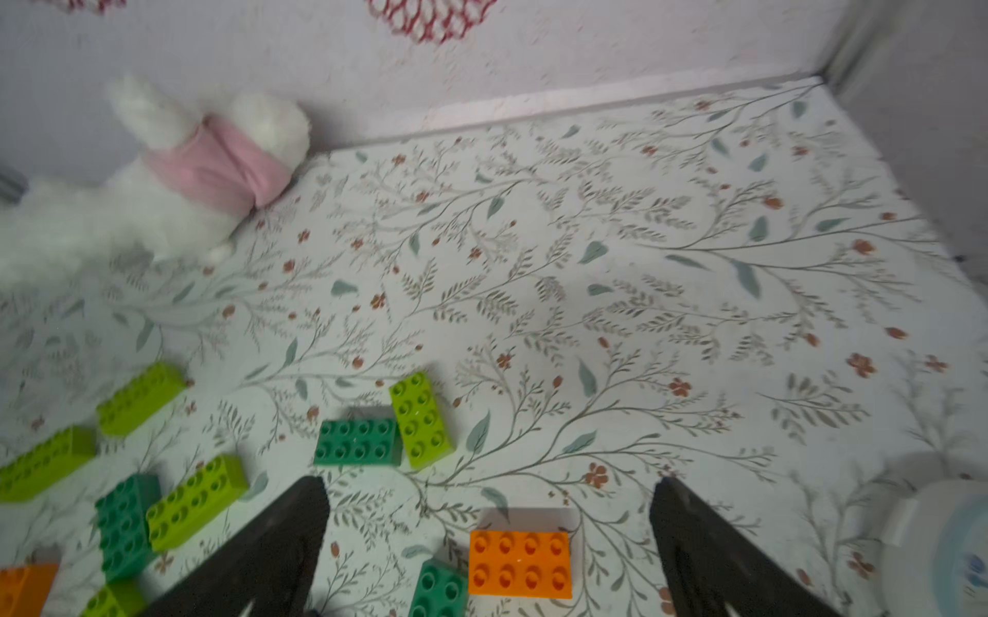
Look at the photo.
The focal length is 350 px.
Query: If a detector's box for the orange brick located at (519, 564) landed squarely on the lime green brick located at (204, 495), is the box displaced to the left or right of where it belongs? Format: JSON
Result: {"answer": "left"}
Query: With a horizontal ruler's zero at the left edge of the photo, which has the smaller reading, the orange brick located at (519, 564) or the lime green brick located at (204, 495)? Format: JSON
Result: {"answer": "the lime green brick"}
